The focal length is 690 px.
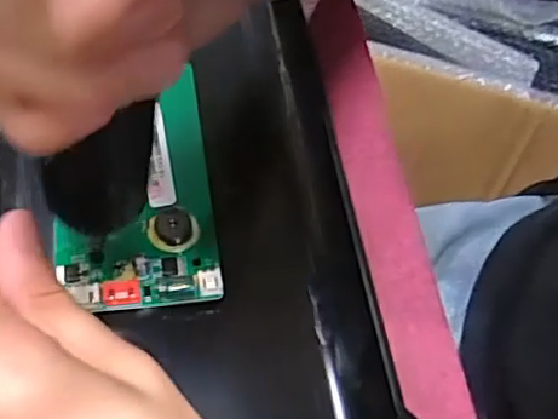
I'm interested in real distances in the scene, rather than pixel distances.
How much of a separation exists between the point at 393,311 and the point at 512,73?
582 mm

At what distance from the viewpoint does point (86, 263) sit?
0.801 feet

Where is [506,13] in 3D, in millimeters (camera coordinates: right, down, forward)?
(248, -223, 863)

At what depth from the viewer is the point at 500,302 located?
0.49m

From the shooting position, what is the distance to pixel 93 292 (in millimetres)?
235

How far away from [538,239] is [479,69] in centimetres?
32.1

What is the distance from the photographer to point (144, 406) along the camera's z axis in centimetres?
14.1

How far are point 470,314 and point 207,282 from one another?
11.73 inches

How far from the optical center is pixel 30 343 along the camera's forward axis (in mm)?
132

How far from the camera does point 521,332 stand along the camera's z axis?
18.30 inches

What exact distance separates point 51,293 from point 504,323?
1.218 feet

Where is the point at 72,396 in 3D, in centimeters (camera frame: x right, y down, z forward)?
(-4.0, 3.6, 12.8)

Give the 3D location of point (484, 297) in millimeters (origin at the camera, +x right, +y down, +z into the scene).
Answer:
(130, 58, 500)

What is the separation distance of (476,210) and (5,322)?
453 mm

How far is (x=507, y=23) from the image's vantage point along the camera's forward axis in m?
0.87

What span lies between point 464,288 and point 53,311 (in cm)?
38.7

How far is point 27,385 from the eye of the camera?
0.404 ft

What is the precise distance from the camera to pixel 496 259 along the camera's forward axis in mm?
511
